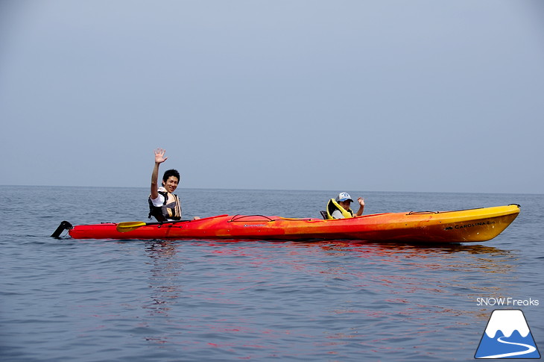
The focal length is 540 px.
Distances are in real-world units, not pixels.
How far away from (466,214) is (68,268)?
8.64m

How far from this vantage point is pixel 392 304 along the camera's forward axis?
6.83m

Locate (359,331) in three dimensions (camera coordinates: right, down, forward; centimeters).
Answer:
(92, 158, 568)

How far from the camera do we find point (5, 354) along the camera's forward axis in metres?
4.92

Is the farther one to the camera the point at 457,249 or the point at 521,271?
the point at 457,249

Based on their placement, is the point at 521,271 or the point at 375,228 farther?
the point at 375,228

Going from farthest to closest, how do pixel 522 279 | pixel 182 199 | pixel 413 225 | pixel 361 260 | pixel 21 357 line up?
1. pixel 182 199
2. pixel 413 225
3. pixel 361 260
4. pixel 522 279
5. pixel 21 357

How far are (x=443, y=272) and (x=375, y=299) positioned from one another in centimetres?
267

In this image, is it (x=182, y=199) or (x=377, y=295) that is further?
(x=182, y=199)

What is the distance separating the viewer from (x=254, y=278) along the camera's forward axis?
8.66 m

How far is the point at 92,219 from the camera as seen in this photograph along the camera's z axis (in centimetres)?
2497

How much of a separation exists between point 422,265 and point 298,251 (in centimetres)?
279

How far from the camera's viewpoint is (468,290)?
7715mm

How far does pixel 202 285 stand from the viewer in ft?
26.4

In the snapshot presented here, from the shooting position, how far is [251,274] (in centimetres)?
898

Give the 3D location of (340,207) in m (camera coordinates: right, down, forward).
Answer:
(1.70, 0.64, 13.35)

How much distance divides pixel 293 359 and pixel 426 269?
536 cm

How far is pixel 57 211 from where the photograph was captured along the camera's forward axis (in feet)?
101

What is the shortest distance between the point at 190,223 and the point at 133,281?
4896 millimetres

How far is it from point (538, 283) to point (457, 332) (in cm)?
368

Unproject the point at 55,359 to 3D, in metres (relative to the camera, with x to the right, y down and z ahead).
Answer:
(-1.92, 1.58, 4.82)

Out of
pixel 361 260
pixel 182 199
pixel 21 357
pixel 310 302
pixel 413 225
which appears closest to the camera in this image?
pixel 21 357

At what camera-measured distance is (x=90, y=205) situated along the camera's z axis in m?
41.1
